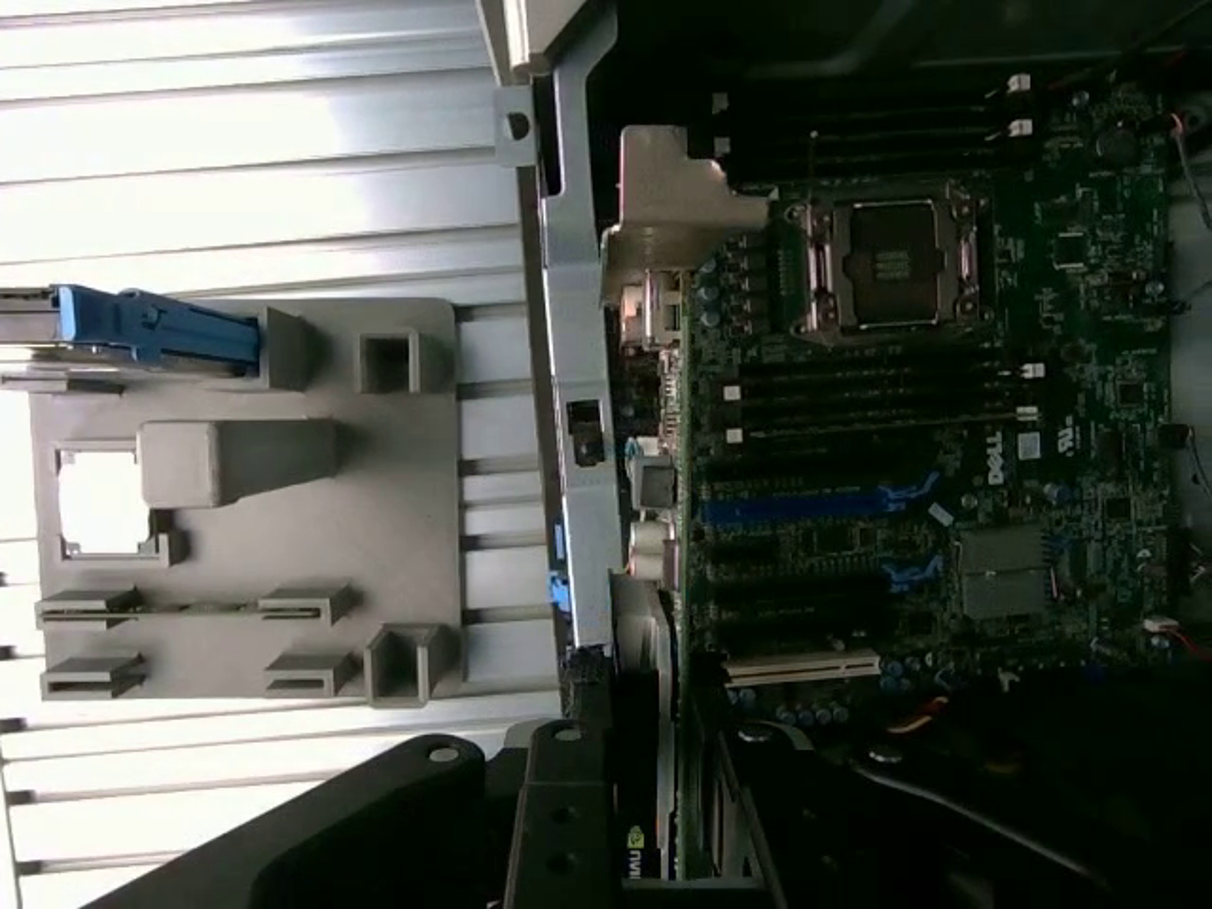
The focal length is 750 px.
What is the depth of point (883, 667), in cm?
37.8
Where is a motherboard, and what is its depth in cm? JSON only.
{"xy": [919, 370], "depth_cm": 36.9}
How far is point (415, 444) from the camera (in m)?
0.38
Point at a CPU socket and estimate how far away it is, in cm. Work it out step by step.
Position in the image: (891, 247)
Opposite edges: (807, 264), (976, 264)
Apparent size = 976 - 807 = 169 px
True size ~ 8.4 cm
Depth = focal length * true size / apparent size = 750 * 8.4 / 169 = 37.3 cm
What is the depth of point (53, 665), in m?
0.37
